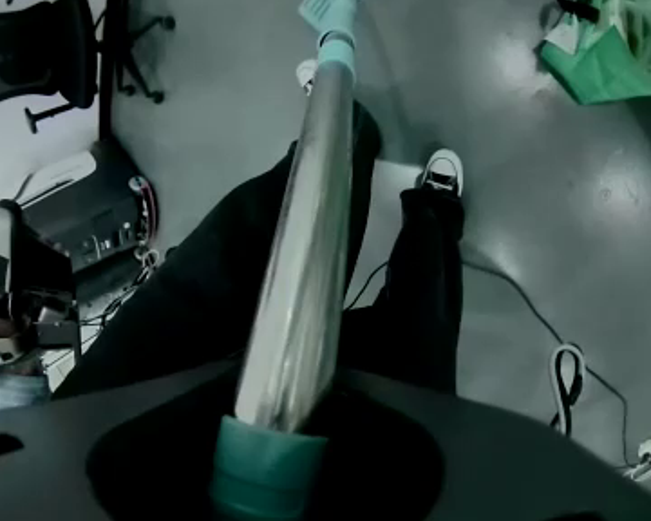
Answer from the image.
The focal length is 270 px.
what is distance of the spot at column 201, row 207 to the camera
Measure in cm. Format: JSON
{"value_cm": 136.2}
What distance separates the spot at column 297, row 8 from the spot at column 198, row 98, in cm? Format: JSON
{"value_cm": 62.0}
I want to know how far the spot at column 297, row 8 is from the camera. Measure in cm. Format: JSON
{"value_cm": 62.2}
